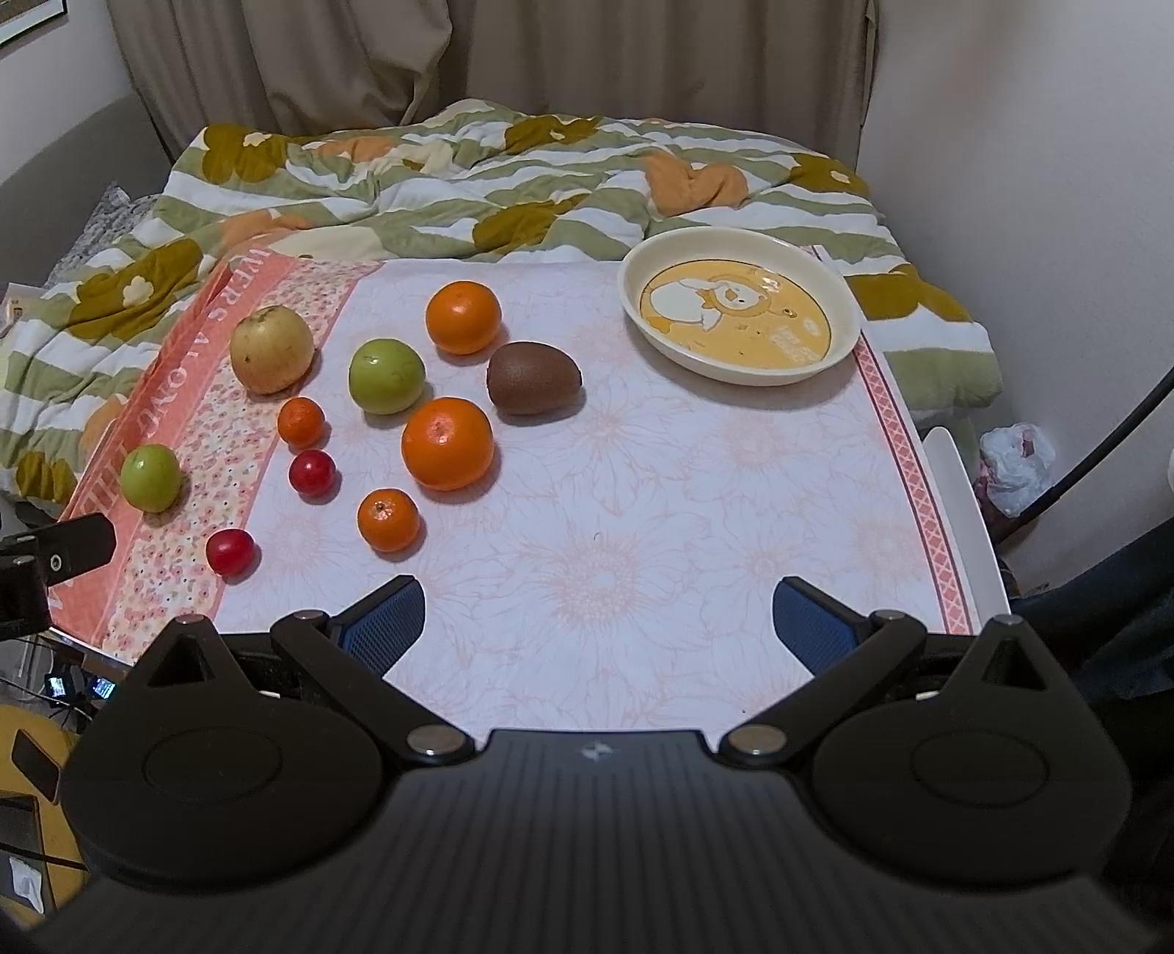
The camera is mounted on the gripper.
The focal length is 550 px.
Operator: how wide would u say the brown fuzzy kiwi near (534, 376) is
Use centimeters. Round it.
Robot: 6 cm
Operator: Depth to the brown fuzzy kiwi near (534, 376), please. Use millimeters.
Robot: 355 mm
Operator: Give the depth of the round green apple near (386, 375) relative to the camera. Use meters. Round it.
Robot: 0.35 m
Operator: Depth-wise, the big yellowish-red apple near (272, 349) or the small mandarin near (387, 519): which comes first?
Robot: the small mandarin
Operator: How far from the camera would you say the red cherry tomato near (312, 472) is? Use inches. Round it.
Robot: 13 in
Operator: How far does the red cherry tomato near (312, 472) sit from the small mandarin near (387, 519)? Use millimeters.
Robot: 73 mm
